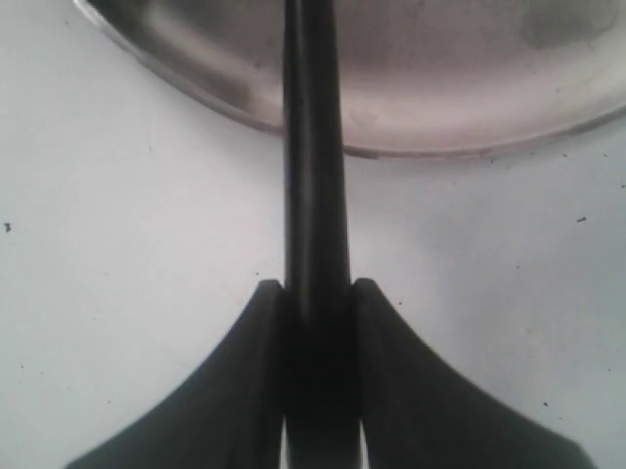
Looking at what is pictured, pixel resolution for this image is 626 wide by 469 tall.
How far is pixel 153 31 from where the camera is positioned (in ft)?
0.487

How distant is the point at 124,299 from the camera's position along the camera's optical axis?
0.170 meters

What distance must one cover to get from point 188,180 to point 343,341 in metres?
0.091

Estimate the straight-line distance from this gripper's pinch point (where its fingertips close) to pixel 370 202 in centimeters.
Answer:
6.0

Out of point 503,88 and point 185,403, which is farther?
point 503,88

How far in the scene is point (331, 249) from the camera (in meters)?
0.107

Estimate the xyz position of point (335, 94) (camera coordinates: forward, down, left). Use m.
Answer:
(0.114, -0.028, -0.005)

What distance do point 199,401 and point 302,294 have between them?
39mm

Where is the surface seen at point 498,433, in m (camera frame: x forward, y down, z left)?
(0.061, 0.028, -0.023)

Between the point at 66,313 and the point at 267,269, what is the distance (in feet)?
0.240

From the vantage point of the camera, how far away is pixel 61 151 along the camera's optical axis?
163 millimetres

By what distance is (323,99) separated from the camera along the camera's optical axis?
112 millimetres

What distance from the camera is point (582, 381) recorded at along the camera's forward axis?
0.170 metres

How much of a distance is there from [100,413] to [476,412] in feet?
0.512

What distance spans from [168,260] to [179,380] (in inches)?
1.74

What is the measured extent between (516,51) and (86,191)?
5.81 inches

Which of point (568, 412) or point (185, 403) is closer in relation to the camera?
point (185, 403)

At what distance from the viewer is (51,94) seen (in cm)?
16.0

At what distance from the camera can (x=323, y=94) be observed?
0.112 meters

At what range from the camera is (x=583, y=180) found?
0.160 metres

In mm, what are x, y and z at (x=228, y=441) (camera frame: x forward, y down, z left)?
(61, 29, 10)

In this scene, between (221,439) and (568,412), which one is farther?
(568,412)

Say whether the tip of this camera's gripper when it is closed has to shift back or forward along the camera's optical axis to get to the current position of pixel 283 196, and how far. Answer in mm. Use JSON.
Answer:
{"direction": "forward", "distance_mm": 43}

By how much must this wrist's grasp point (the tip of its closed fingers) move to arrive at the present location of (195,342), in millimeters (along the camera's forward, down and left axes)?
(51, 12, 43)

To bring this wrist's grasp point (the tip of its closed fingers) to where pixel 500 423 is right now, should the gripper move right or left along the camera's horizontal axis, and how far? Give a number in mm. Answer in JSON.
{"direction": "right", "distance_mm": 23}
